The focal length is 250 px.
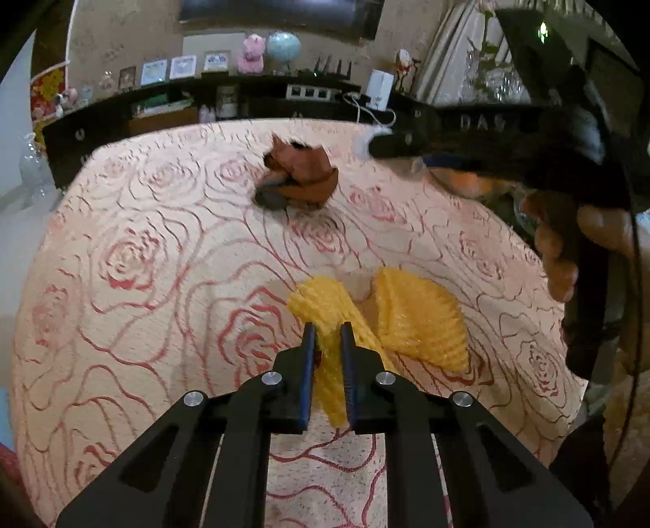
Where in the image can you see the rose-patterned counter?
[163, 252]

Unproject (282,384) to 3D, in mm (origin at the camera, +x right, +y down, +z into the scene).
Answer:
(-14, 37, 75)

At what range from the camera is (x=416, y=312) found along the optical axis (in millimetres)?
149

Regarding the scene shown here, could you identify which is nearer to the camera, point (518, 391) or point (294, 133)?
point (518, 391)

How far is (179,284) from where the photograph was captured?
159mm

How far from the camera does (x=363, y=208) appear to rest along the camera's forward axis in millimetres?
270

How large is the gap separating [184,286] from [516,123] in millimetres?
209

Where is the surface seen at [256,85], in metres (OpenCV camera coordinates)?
(-0.332, -0.892, 0.935)

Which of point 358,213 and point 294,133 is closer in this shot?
point 358,213

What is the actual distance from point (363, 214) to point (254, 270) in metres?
0.137

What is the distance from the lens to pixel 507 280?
24.2cm

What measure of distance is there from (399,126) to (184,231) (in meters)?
1.531

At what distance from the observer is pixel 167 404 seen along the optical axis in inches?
4.10

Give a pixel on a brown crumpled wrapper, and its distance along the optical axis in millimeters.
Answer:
[303, 175], 212 millimeters

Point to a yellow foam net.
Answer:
(325,313)

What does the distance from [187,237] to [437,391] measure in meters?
0.226

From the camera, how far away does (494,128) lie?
7.1 cm

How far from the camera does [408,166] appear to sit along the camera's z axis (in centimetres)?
17.5

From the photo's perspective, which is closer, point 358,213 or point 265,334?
point 265,334

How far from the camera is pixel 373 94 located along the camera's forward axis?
45.18 inches
